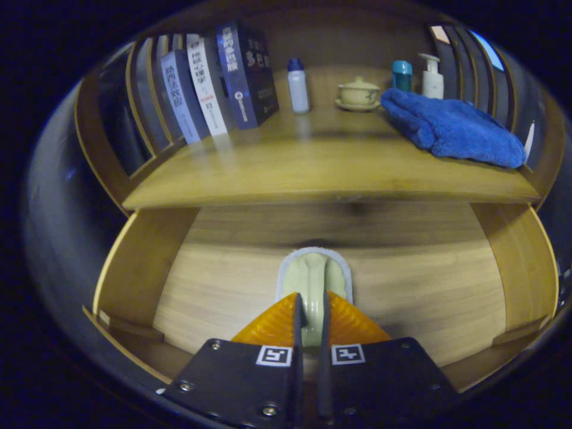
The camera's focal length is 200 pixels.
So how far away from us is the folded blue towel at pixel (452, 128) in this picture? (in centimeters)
11.8 centimeters

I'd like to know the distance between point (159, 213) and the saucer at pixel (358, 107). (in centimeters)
36.7 centimeters

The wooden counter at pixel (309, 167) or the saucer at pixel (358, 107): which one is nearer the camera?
the wooden counter

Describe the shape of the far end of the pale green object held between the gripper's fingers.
Its far end is rounded, like an arch.

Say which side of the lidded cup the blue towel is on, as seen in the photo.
The blue towel is to the right of the lidded cup.

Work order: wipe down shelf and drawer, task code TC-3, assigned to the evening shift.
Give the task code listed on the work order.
The task code is TC-3.

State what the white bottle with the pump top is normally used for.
Dispensing liquid such as soap or lotion

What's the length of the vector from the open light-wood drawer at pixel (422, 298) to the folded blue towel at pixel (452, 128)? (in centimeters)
21.0 centimeters

